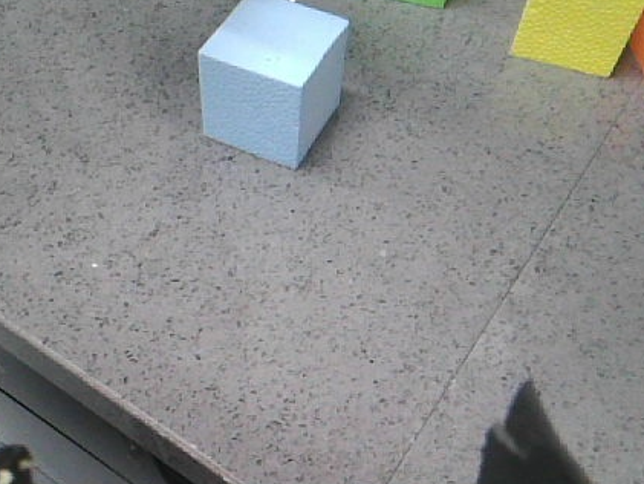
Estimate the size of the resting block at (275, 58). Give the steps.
Real span ≈ 8.3 cm
Endpoints: (243, 150), (296, 2)
Apparent span = sqrt((296 - 243)^2 + (150 - 2)^2) = 157 px
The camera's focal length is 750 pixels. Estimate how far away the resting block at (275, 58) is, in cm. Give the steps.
Depth = focal length * real span / apparent span = 750 * 8.3 / 157 = 39.6 cm
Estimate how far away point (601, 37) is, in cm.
44.1
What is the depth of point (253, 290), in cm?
37.4
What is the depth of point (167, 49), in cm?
47.7
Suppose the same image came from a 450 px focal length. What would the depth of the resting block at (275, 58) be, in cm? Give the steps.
Depth = focal length * real span / apparent span = 450 * 8.3 / 157 = 23.8 cm
